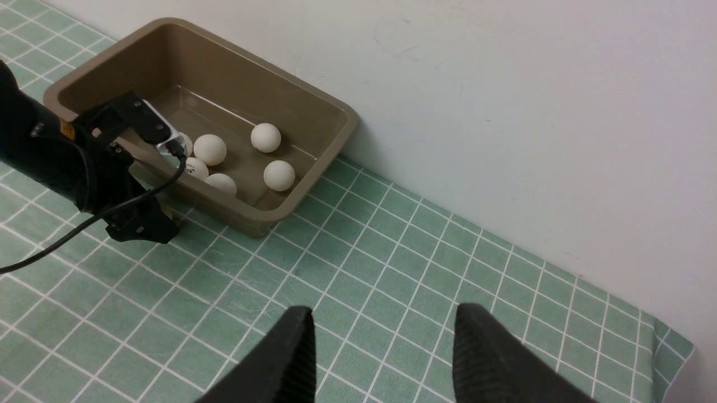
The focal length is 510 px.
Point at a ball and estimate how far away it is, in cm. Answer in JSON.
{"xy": [210, 147], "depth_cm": 63.7}
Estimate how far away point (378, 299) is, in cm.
61.1
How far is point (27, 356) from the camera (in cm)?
47.5
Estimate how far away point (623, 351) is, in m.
0.657
